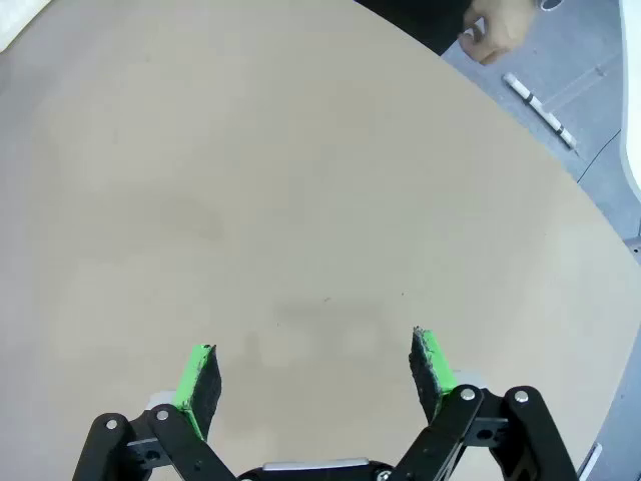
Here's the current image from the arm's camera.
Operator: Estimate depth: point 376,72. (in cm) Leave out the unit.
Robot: 29.6
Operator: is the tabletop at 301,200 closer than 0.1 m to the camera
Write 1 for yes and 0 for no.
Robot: 0
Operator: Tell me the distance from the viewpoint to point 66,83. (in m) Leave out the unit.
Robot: 0.247
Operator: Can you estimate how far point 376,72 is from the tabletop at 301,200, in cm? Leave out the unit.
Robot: 14.0
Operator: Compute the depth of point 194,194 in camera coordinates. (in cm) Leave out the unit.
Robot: 25.5
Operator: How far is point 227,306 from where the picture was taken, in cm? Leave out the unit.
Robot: 24.8
